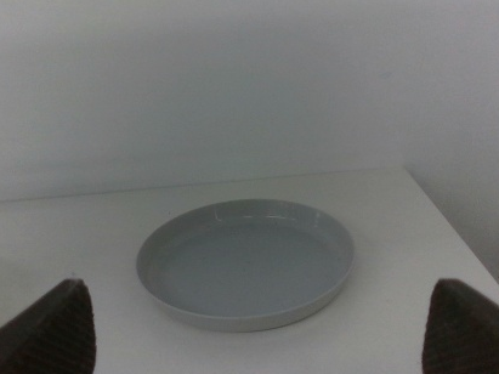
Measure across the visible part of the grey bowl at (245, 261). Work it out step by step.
Real size ≈ 17.9 cm
Edge pixels: (137, 265), (351, 265)
Apparent size = 351 − 137 = 214 px
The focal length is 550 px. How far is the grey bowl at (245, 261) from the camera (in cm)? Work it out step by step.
Depth = focal length × real size / apparent size = 550 × 17.9 / 214 = 46.0 cm
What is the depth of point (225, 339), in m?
0.402
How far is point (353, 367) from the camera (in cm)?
37.1
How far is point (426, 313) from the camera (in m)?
0.416
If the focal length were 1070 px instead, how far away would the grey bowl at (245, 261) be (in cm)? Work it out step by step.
Depth = focal length × real size / apparent size = 1070 × 17.9 / 214 = 89.5 cm
